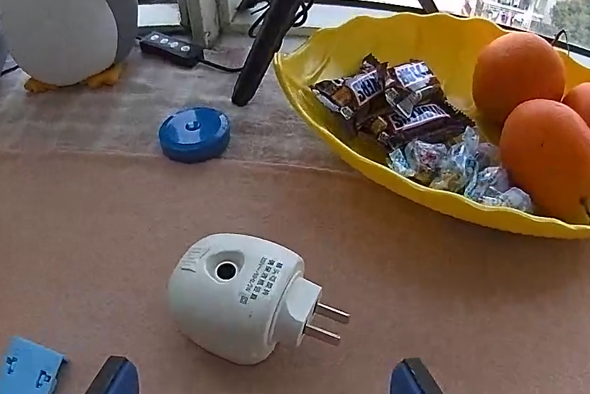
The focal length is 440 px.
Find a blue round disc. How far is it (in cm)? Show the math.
Location: (195, 134)
Endpoints: (159, 139), (229, 130)
Size in the image = √((229 - 159)² + (139 - 130)²) = 71 px
True size ≈ 4.8 cm
Distance = focal length × true size / size in the image = 440 × 4.8 / 71 = 29.7 cm
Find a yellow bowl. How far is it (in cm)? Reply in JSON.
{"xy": [447, 41], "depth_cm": 30.6}
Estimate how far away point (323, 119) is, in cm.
26.0
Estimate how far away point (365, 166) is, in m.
0.215
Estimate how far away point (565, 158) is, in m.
0.205
